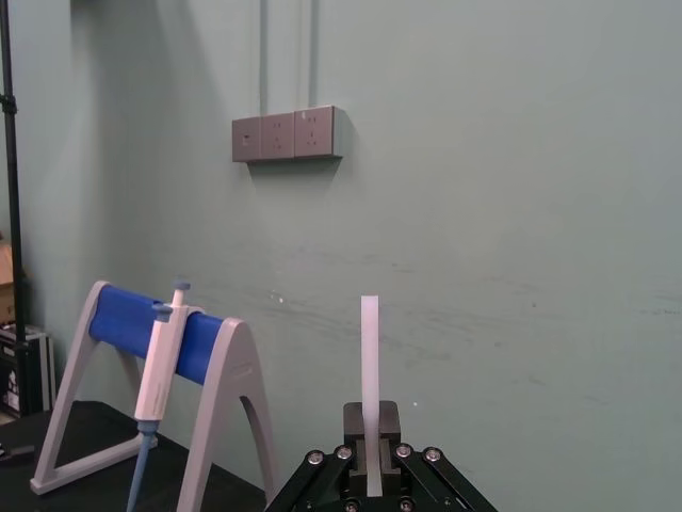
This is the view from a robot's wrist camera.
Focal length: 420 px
measured depth of the point at (30, 241)	158 cm
est. distance the point at (143, 50) to the point at (525, 271)	109 cm
the point at (143, 50) z-depth	109 cm
the point at (525, 271) camera range	61 cm
the point at (182, 488) observed depth	41 cm
distant one of the point at (103, 184), the point at (356, 159)	The point at (103, 184)
